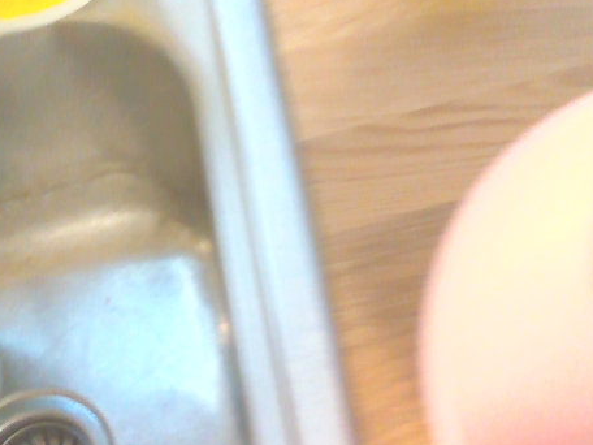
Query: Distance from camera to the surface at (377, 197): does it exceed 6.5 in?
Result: Yep.
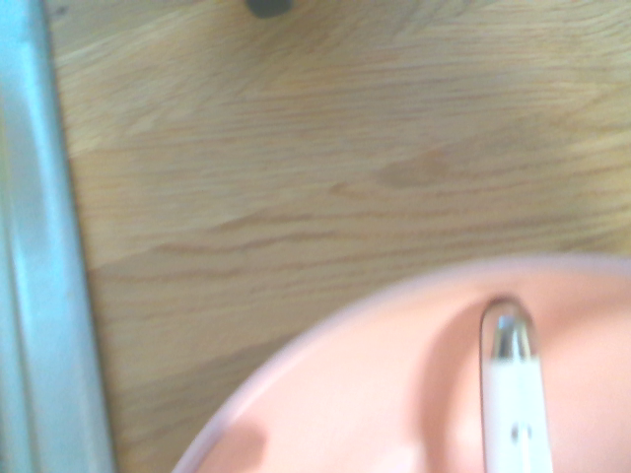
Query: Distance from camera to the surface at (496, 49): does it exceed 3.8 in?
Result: Yep.
